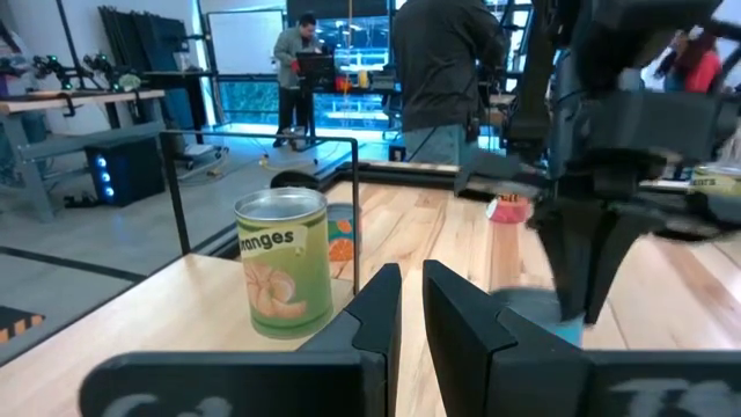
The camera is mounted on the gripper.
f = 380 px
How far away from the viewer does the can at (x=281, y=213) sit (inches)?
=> approx. 10.6 inches
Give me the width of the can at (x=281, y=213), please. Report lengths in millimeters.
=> approx. 60 millimeters
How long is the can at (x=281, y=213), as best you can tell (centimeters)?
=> approx. 11.2 centimeters
